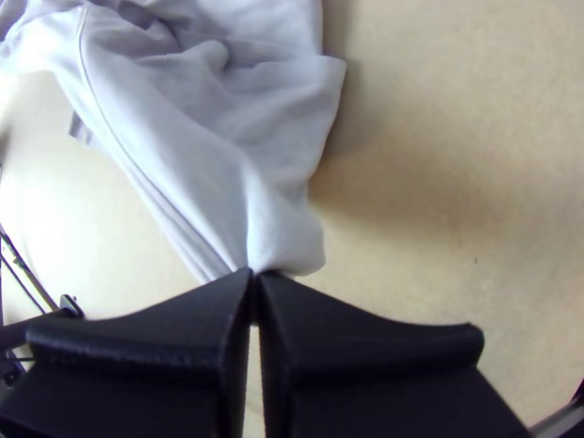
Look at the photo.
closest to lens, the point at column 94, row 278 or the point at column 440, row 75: the point at column 440, row 75
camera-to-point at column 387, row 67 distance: 18 cm
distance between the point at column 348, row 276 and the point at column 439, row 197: 8 cm
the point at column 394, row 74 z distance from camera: 18 cm
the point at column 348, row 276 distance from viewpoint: 20 cm
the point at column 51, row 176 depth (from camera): 31 cm
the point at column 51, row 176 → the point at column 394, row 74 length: 38 cm
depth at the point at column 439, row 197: 18 cm
